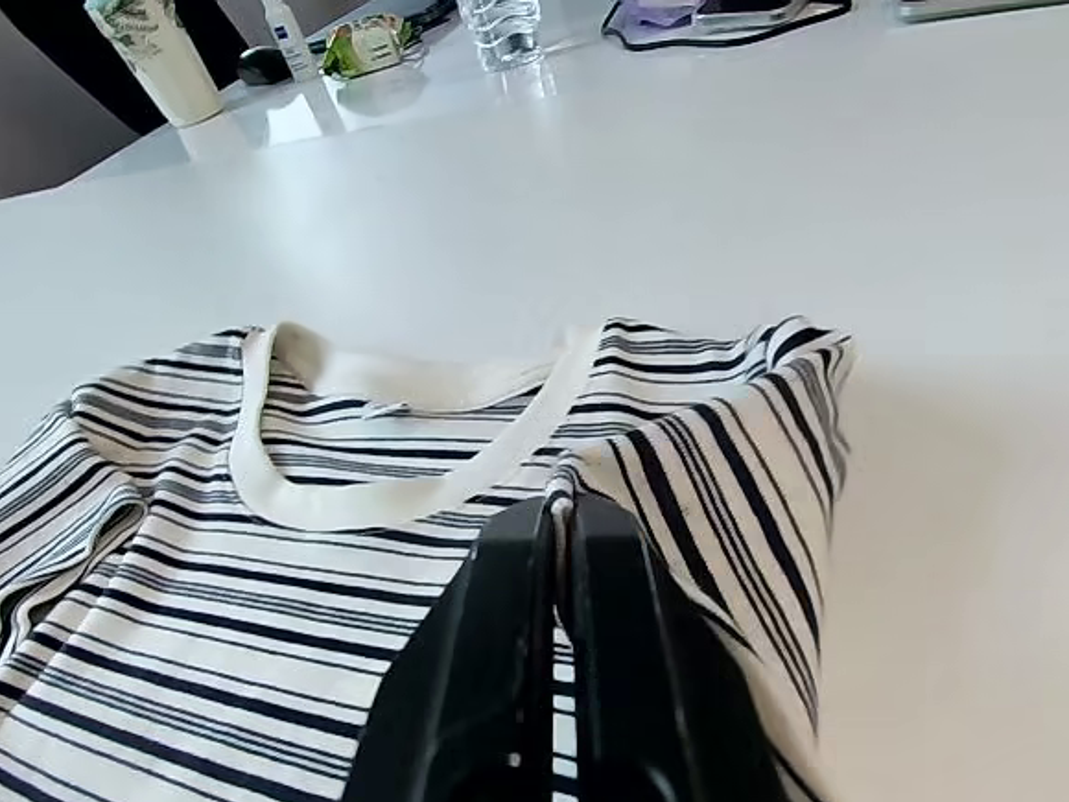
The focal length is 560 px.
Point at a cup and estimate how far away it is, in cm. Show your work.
Pixel: (135, 54)
Edges: (131, 72), (187, 32)
Size in the image = √((187 − 131)² + (72 − 32)²) = 69 px
Physical size ≈ 8.2 cm
Distance from the camera = focal length × physical size / size in the image = 560 × 8.2 / 69 = 66.6 cm
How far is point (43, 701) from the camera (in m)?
0.171
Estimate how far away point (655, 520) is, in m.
0.137
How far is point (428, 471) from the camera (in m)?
0.199
